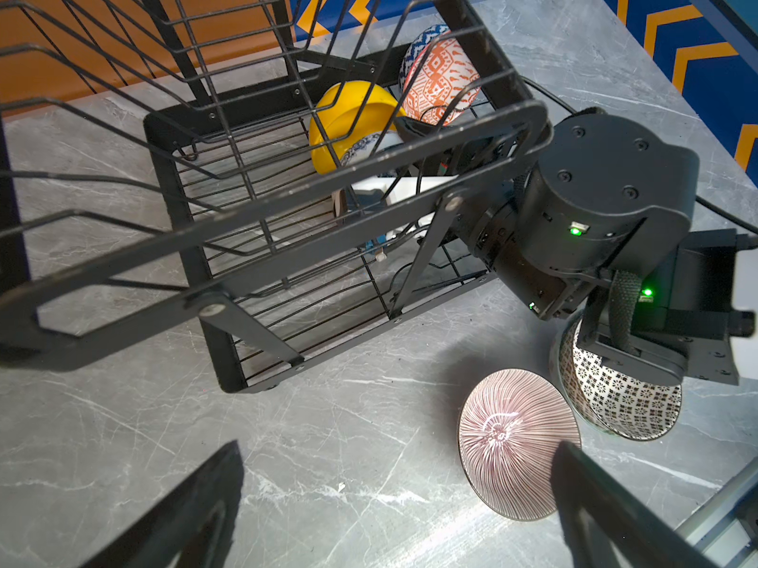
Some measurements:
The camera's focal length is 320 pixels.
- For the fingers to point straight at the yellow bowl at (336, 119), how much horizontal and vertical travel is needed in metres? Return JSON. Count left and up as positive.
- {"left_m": 0.056, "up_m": 0.078}
